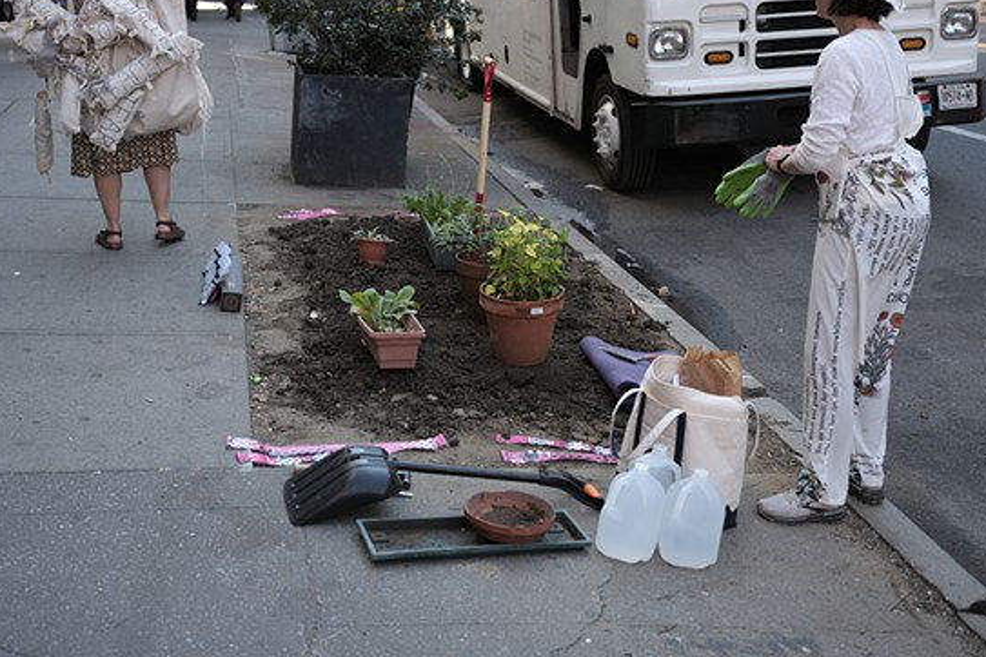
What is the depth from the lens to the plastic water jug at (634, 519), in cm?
402.3
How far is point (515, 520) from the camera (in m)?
4.145
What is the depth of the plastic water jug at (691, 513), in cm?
400.8
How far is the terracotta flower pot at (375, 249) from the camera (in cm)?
700.0
